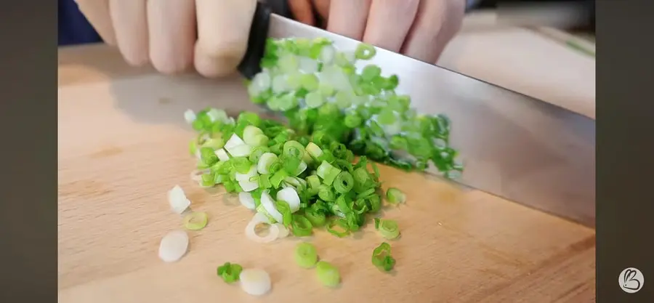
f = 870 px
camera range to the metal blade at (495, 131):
376 mm
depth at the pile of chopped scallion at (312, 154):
362 mm
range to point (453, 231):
357 mm
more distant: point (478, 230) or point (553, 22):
point (553, 22)
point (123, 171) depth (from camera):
375 mm
